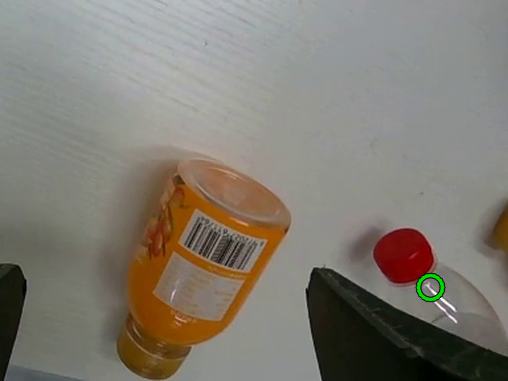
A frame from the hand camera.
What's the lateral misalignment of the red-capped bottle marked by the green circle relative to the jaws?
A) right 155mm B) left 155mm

A

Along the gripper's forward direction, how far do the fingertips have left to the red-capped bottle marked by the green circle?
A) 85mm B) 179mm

A

